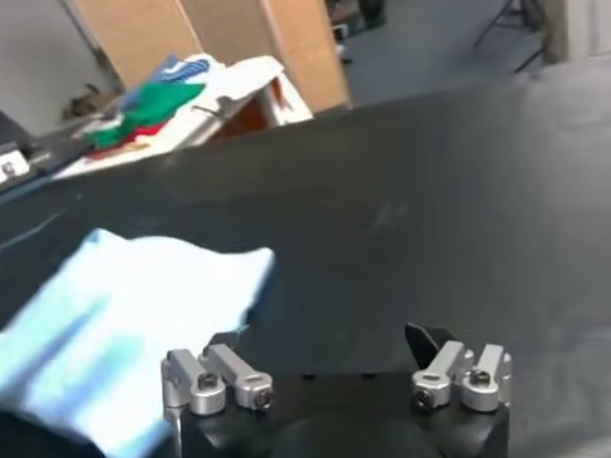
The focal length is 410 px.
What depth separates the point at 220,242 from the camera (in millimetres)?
442

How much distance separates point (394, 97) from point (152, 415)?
281.8cm

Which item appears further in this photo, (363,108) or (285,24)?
(285,24)

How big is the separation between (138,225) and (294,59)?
87.39 inches

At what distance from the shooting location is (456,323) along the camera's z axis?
0.252m

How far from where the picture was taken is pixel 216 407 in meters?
0.146

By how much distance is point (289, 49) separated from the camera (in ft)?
7.381

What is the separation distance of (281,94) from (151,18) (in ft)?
4.651

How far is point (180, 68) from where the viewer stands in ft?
4.006

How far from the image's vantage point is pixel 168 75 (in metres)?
1.192

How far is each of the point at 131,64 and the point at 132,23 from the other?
21.3 cm

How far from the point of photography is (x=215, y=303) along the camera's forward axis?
1.012 feet

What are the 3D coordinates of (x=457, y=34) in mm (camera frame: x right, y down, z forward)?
(1217, -1557, 3301)

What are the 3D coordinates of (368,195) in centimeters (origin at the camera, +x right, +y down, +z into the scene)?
(6.1, -3.3, 40.4)

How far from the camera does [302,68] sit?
256.9 centimetres

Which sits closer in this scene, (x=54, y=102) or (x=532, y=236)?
(x=532, y=236)

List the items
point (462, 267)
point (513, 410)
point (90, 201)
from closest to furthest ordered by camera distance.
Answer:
point (513, 410) < point (462, 267) < point (90, 201)
